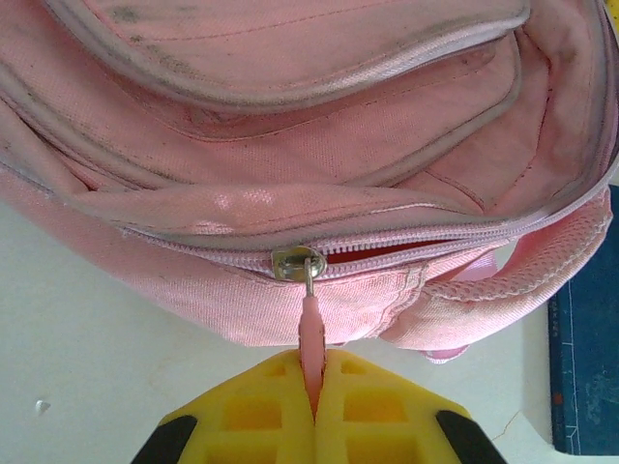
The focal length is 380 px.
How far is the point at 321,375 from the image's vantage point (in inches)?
3.07

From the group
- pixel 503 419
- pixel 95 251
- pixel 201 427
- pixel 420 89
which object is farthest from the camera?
pixel 503 419

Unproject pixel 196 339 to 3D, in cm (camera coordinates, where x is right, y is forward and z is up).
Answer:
(-5.3, 17.5, -5.1)

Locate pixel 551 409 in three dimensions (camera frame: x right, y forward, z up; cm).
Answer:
(15.3, 23.8, -11.4)

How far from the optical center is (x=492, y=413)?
0.223m

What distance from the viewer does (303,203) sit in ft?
0.318

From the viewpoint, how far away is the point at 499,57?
0.565 ft

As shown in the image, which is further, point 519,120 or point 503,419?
point 503,419

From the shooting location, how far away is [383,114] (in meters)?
0.146

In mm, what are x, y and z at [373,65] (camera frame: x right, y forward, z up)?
(22, 133, 58)

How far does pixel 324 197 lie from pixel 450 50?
96 mm

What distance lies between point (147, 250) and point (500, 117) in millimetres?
155

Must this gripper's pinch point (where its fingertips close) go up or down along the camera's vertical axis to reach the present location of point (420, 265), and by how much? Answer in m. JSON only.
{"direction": "up", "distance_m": 0.024}

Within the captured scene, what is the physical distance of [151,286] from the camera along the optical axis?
10.9 cm

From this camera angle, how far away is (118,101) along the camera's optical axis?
11.2 cm

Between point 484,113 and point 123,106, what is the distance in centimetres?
14.1

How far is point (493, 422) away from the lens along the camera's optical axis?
0.729 ft

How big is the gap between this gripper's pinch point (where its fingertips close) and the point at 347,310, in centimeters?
3.0

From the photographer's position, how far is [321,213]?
96mm

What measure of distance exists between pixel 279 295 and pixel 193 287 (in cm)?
2.4

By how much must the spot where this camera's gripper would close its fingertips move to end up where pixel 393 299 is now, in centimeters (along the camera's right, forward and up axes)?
(2.5, 2.7, 1.3)

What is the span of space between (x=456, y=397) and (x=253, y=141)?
18.6 centimetres

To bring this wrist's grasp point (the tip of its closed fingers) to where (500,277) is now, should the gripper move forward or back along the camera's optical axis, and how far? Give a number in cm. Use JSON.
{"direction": "forward", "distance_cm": 3.7}

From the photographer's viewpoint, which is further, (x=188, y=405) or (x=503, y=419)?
(x=503, y=419)

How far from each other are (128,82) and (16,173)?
4.0 cm

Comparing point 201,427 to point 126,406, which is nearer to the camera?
point 201,427

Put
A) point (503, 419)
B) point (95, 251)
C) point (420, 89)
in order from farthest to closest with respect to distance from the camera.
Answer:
point (503, 419), point (420, 89), point (95, 251)
